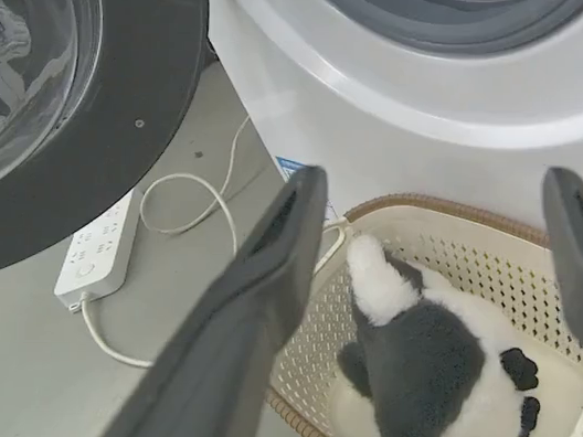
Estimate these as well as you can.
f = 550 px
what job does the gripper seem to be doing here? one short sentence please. it seems to be moving a plush item between the laundry basket and the washing machine.
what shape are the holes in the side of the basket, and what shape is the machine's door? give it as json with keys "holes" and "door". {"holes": "small and roundish", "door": "round"}
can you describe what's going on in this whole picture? a gripper is reaching down in front of a white washing machine whose round door is swung open. below it is a cream basket with a fluffy grey and white plush item inside. a white power strip and its cord lie on the grey floor to the left.
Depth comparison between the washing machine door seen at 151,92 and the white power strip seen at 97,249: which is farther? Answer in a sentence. The white power strip lies farther out.
